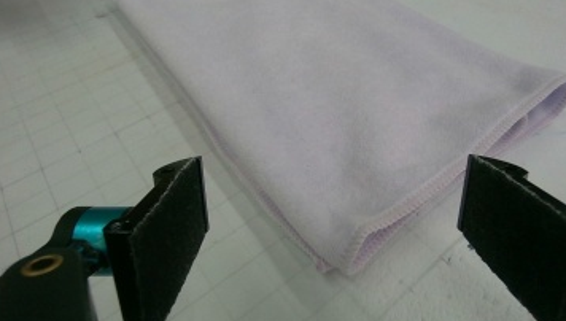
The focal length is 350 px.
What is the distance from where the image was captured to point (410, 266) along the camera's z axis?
0.533ft

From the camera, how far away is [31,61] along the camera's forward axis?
1.009ft

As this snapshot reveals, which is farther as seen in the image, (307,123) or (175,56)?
(175,56)

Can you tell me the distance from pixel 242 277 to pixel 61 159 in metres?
0.148

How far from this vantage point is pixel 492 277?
0.156 metres

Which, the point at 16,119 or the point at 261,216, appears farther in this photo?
the point at 16,119

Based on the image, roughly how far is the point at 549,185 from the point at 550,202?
0.150 m

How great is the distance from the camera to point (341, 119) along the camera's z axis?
217mm

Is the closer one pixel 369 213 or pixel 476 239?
pixel 476 239

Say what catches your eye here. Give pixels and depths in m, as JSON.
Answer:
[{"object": "towel", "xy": [342, 108], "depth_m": 0.223}]

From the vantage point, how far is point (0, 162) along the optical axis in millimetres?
230

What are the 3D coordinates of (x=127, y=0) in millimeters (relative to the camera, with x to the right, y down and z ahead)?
(-148, -153, 336)

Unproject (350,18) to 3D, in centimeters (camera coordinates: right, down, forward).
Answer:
(5.9, -12.4, 29.9)

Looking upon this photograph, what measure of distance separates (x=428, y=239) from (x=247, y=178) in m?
0.103

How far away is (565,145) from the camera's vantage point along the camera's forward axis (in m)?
0.203

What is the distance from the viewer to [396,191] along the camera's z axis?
0.176m

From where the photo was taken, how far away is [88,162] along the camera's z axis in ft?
0.733

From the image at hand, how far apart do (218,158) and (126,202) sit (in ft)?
0.191
